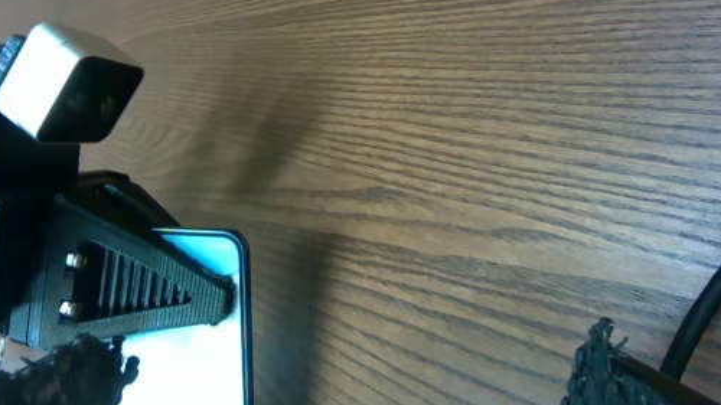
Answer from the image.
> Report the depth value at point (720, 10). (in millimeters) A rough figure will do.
Its depth is about 134 mm.
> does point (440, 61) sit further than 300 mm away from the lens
no
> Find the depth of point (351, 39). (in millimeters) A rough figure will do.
244 mm or so.
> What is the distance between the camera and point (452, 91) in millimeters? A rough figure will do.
Estimated at 196 mm.
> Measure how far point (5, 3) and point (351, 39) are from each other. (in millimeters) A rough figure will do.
Around 826 mm, point to point.
